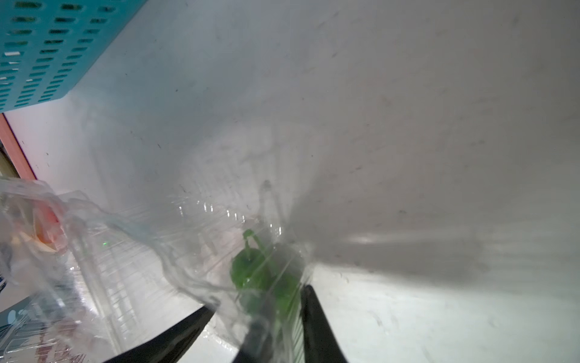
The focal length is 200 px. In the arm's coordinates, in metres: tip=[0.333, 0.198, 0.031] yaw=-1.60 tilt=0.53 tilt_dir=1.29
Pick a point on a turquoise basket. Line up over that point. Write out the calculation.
Turquoise basket: at (55, 35)
Where the gripper would land: (307, 266)
Offset right in the image ≈ -0.130 m
Offset up in the image ≈ 0.109 m
Image right, in the arm's axes = (cos(yaw), sin(yaw)) = (cos(-1.60), sin(-1.60)) = (-0.029, -1.000)
Image up, in the arm's axes = (-sin(yaw), cos(yaw)) = (1.000, -0.029)
Move = offset right · image right + offset up · image up = -0.130 · (-0.029, -1.000) + 0.109 · (1.000, -0.029) = (0.113, 0.127) m
New position = tip + move = (0.333, 0.198) + (0.113, 0.127) = (0.446, 0.325) m
Distance to move = √(0.113² + 0.127²) = 0.170 m
Lined up before moving (within 0.02 m)? 0.170 ≥ 0.02, so no
